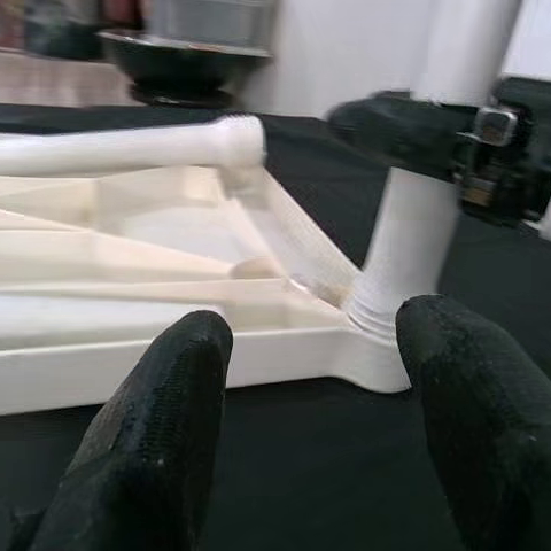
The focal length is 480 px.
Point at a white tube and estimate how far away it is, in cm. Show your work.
Location: (229, 142)
Endpoints: (88, 133), (89, 172)
Size in pixels = √((89 - 88)² + (172 - 133)²) = 39 px
True size ≈ 3.5 cm
Depth = focal length · true size / size in pixels = 480 · 3.5 / 39 = 43.1 cm
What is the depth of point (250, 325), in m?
0.268
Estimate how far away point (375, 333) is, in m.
0.267
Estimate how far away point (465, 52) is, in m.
0.211
